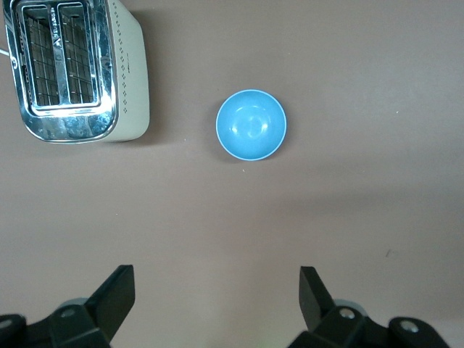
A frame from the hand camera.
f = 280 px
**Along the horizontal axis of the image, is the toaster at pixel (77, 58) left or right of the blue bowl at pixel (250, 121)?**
left

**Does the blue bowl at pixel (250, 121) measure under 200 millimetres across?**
Yes

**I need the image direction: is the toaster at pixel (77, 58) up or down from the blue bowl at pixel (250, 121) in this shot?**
up

